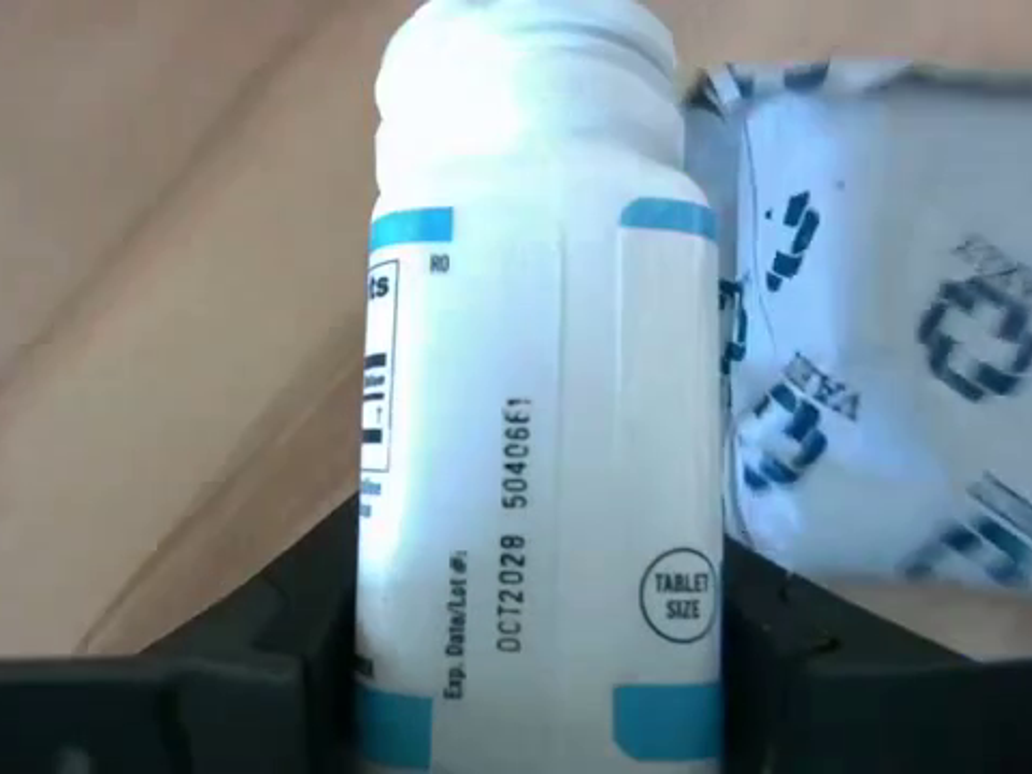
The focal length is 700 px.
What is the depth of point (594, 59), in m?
0.075
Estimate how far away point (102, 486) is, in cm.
18.1
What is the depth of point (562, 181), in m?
0.069
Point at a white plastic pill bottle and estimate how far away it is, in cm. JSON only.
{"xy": [545, 525], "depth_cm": 6.5}
